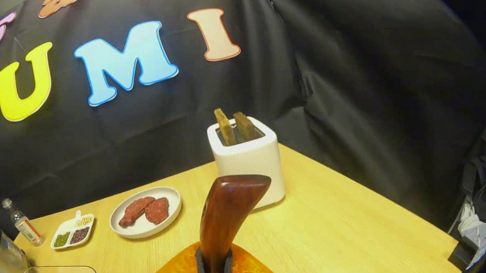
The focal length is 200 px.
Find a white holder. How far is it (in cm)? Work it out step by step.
Pixel: (251, 157)
Endpoints: (218, 170), (279, 156)
Size in pixels = √((279 - 218)² + (170 - 156)²) = 63 px
Real size ≈ 11.1 cm
Distance = focal length · real size / size in pixels = 200 · 11.1 / 63 = 35.2 cm
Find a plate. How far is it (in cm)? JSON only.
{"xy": [142, 228], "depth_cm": 42.5}
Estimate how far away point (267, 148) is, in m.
0.331
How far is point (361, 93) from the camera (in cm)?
60.6
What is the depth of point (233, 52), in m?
0.725
